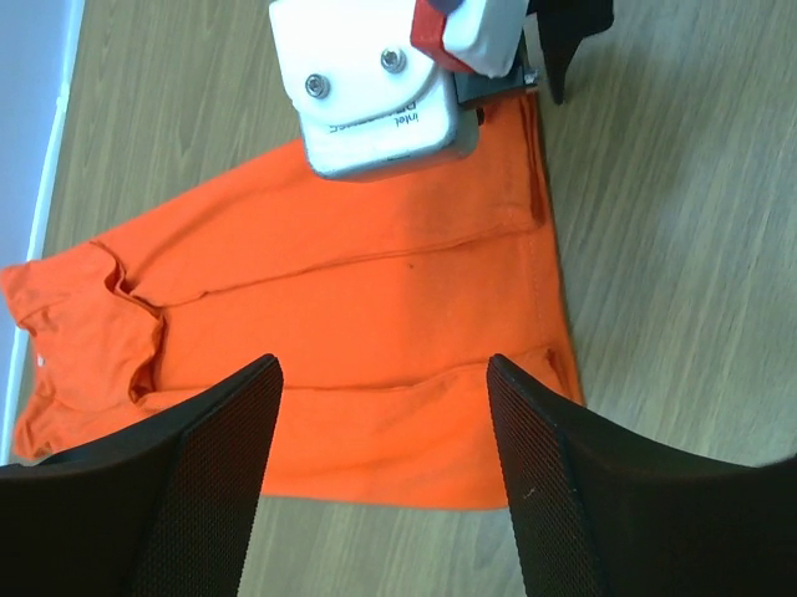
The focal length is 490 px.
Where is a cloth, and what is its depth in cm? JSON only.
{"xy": [382, 289], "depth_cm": 31.2}
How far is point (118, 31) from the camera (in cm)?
49.1
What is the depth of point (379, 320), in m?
0.313
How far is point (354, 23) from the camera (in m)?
0.107
